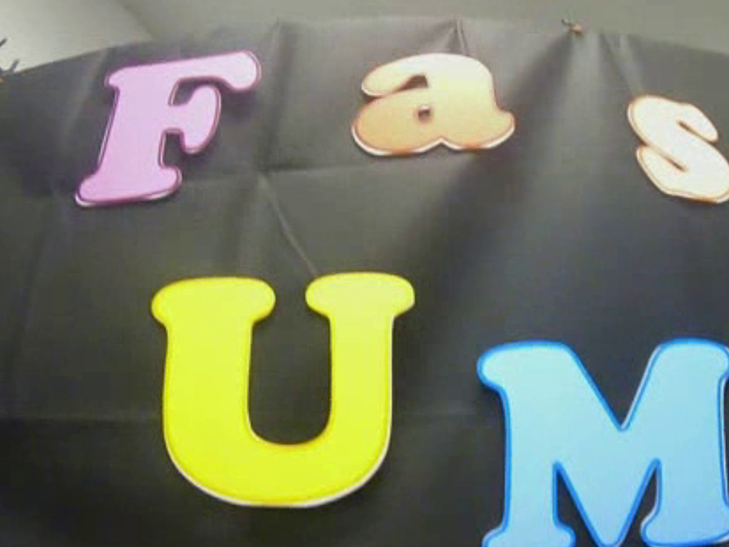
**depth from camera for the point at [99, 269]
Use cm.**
Depth: 74.3 centimetres.

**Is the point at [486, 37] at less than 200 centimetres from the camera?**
Yes

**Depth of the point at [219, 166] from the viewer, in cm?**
81.7 centimetres.

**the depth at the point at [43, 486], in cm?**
Maybe 60.9 centimetres.

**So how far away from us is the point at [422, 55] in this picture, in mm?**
It's 919 millimetres away.

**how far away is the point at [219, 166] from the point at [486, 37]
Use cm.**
Around 52.4 centimetres, point to point.

